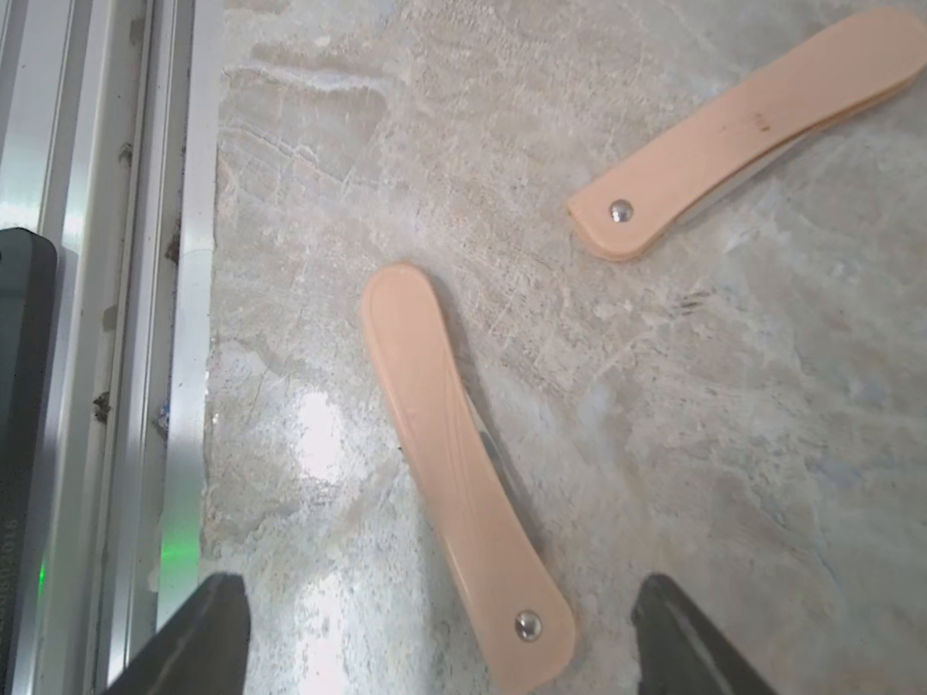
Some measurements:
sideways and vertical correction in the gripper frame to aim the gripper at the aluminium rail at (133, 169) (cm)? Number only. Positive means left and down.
(11.2, -2.2)
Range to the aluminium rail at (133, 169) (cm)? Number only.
21.2
